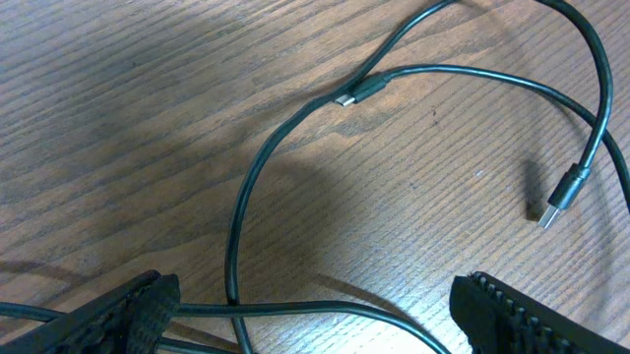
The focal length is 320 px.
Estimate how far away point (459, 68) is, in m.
0.184
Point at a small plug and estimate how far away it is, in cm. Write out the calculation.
Location: (569, 186)
Endpoints: (543, 228), (581, 167)
Size in the image = √((581 − 543)² + (228 − 167)²) = 72 px
True size ≈ 3.6 cm
Distance = focal length × true size ÷ size in the image = 320 × 3.6 ÷ 72 = 16.0 cm
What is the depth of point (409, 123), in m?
0.177
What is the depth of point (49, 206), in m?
0.150
